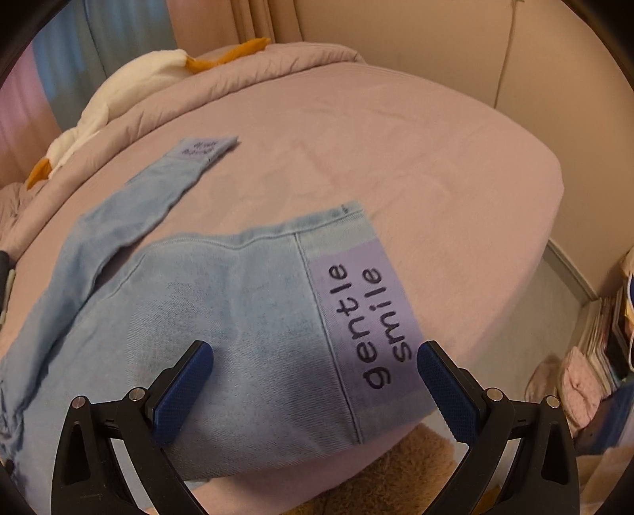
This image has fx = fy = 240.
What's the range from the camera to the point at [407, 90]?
336 mm

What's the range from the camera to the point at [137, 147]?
378 mm

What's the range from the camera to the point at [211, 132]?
316 mm

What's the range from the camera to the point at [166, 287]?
147 mm

